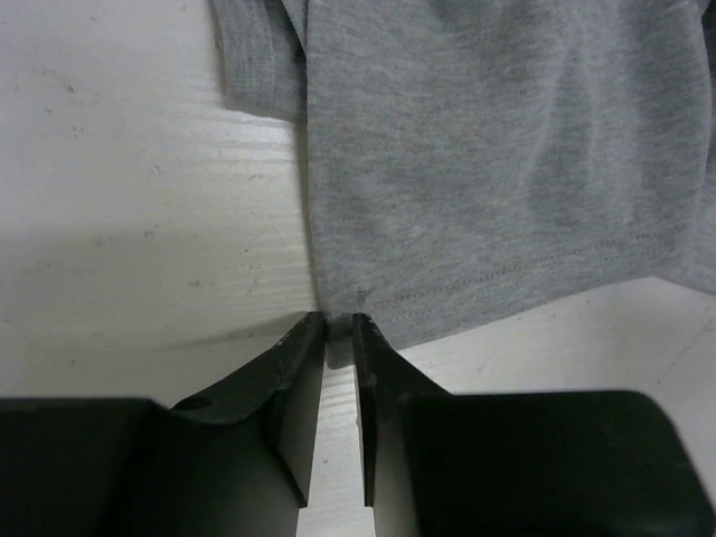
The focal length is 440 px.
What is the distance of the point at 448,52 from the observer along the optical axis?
0.487 feet

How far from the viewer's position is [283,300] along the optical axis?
0.148 meters

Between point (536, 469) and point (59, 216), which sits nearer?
point (536, 469)

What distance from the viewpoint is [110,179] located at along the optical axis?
0.412ft

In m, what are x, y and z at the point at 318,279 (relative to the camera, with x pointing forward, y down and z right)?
(0.149, 0.001, -0.011)

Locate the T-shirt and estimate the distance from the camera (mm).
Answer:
(503, 169), 161 mm

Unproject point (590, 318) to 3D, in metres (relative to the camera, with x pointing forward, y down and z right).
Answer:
(0.196, 0.020, 0.109)

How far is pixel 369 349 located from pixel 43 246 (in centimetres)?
9.7

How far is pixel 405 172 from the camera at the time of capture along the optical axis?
151 millimetres

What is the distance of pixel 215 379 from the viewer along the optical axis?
144mm

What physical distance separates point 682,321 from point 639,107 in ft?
0.369

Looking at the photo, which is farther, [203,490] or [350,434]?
[350,434]

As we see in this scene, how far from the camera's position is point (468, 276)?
0.167 metres

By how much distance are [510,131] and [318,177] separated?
7.3cm

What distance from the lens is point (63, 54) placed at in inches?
4.62

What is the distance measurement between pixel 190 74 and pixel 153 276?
6.2 cm

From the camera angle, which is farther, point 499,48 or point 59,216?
point 499,48

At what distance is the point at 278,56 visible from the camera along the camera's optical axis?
5.28 inches
